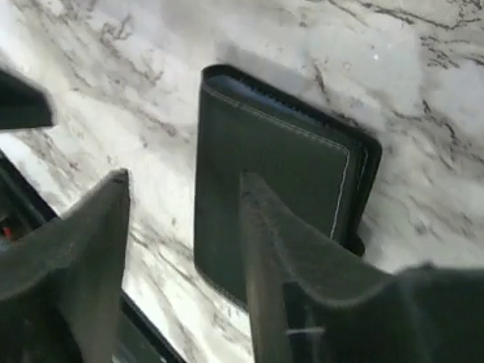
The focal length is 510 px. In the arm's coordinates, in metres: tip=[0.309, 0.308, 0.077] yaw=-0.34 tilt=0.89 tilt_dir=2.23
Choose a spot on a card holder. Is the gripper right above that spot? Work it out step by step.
Card holder: pixel (317, 161)
Spot straight below the gripper: (282, 134)
Offset right in the picture ≈ 0.014 m
Offset up in the picture ≈ -0.006 m
Picture right, in the arm's axes = (cos(yaw), sin(yaw)) = (cos(-0.34), sin(-0.34)) = (0.943, -0.333)
Picture up, in the arm's axes = (-sin(yaw), cos(yaw)) = (0.333, 0.943)
Move = offset right × picture right + offset up × picture up = 0.014 × (0.943, -0.333) + (-0.006) × (0.333, 0.943) = (0.011, -0.010) m
Target = tip + move = (0.309, 0.308) + (0.011, -0.010) = (0.320, 0.298) m
Length of the move = √(0.011² + (-0.010)²) = 0.015 m
Lined up (within 0.02 m)? 0.015 < 0.02, so yes
